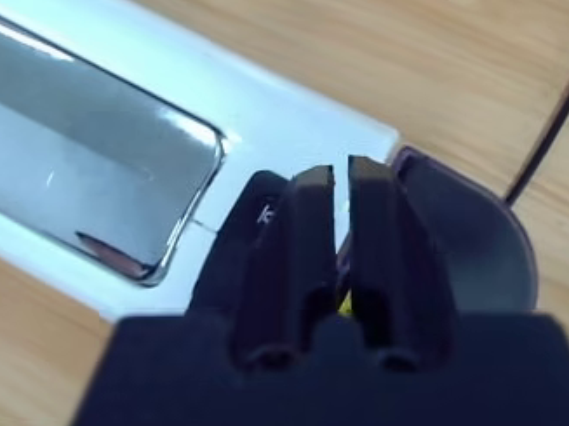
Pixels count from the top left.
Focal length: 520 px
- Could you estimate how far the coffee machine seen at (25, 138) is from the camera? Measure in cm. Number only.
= 15.1
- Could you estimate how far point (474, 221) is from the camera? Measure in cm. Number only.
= 18.2
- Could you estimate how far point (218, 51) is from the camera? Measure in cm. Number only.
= 17.4
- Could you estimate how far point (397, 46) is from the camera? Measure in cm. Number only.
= 35.0
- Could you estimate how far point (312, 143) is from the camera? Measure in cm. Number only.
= 14.8
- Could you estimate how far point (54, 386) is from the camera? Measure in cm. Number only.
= 39.5
